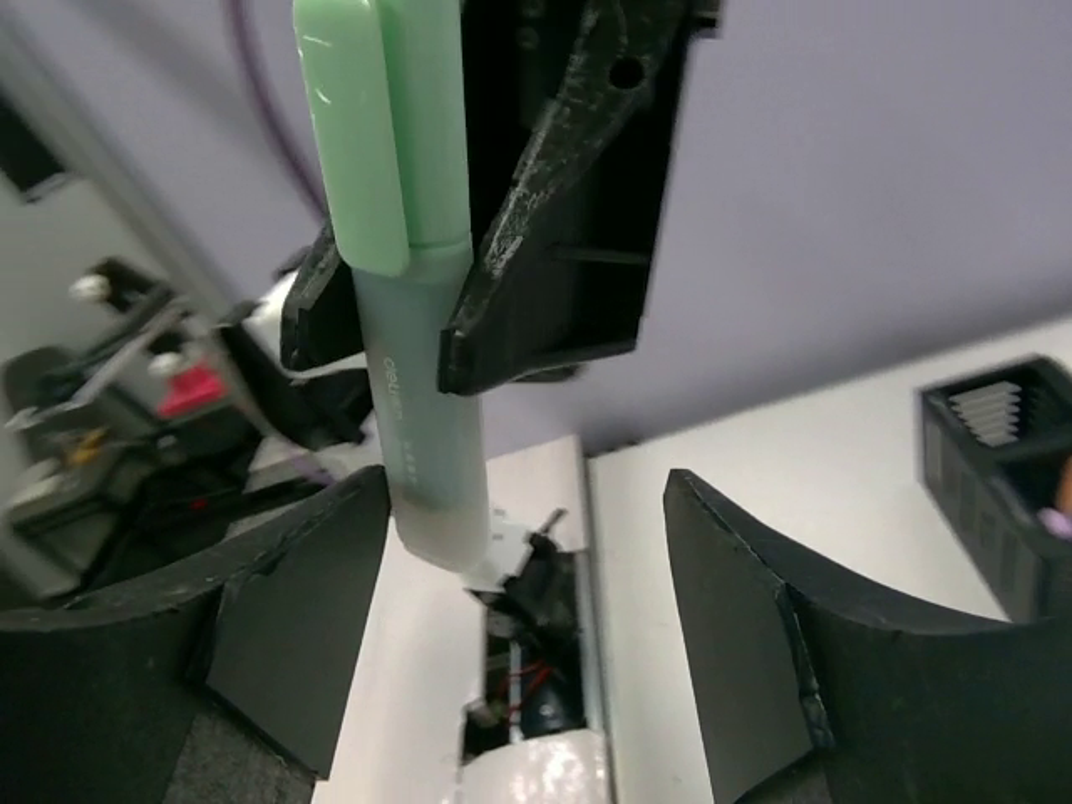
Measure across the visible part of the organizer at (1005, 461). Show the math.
Actual span ≈ 19.6 cm
Edges: (994, 367), (994, 595)
Apparent span = 595 − 367 = 228 px
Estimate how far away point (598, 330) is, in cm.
16.2
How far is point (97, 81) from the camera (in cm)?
59.7
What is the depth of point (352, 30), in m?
0.09
